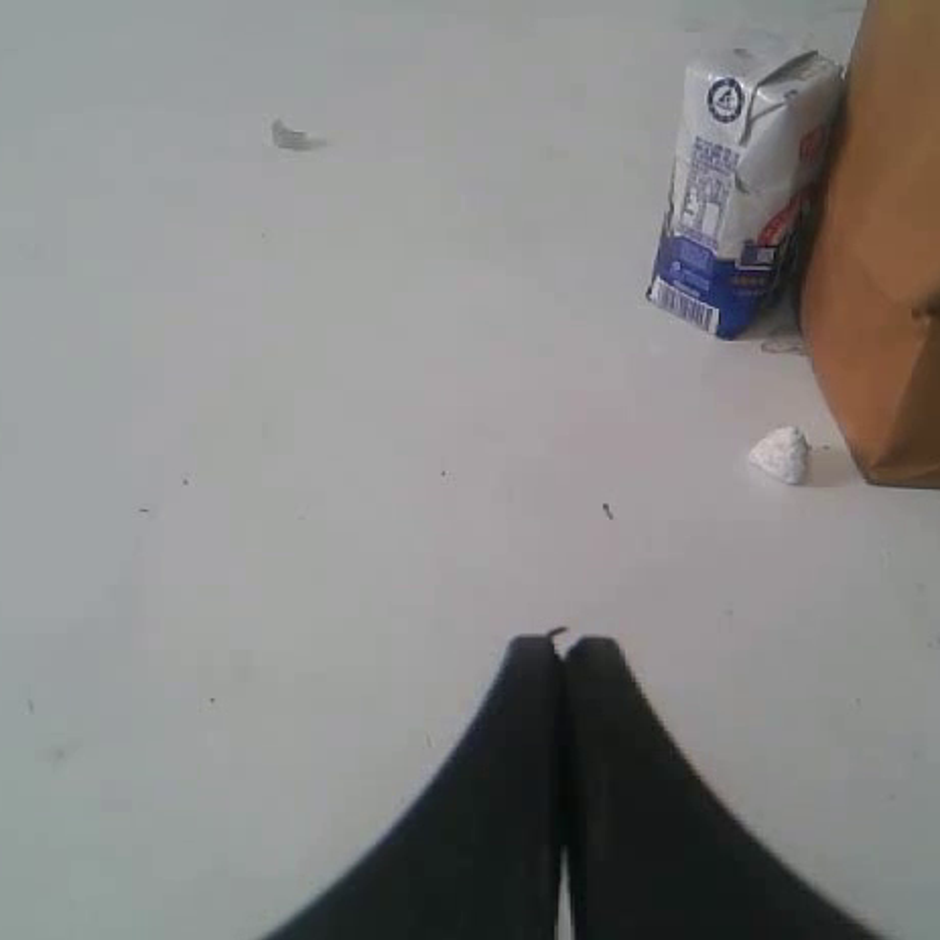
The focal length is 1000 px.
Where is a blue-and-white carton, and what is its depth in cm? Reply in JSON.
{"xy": [748, 193], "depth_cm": 36.1}
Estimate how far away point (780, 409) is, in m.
0.37
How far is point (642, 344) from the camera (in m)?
0.40
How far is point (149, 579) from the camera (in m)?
0.29
